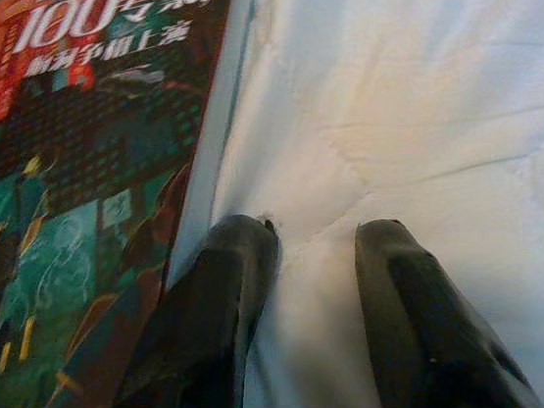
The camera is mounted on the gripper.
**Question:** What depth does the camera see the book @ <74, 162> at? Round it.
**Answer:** Approximately 11cm.

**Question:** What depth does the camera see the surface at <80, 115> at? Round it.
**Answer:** Approximately 12cm.

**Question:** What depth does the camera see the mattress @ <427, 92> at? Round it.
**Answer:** Approximately 11cm.

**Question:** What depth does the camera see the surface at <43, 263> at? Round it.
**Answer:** Approximately 10cm.

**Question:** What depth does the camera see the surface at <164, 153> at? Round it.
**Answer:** Approximately 11cm.

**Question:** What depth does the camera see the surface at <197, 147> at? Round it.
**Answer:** Approximately 10cm.

